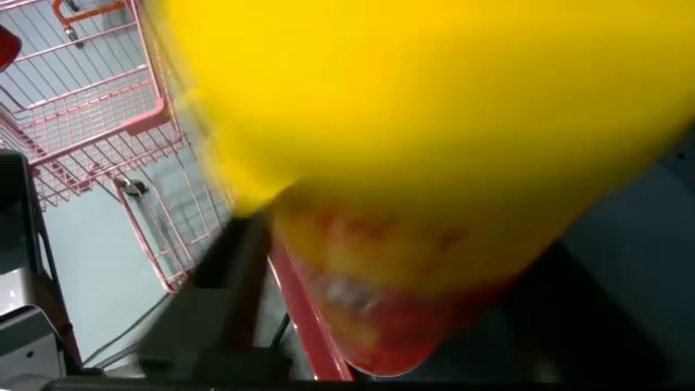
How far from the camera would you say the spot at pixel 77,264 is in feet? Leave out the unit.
4.1
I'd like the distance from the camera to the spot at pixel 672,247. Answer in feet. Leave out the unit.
0.8
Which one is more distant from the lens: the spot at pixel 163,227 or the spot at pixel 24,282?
spot at pixel 163,227
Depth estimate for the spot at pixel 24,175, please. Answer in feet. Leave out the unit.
1.7
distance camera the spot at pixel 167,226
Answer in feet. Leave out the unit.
4.2
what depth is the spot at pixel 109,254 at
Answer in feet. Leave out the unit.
4.1
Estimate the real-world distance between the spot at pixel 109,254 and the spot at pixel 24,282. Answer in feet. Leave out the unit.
3.2
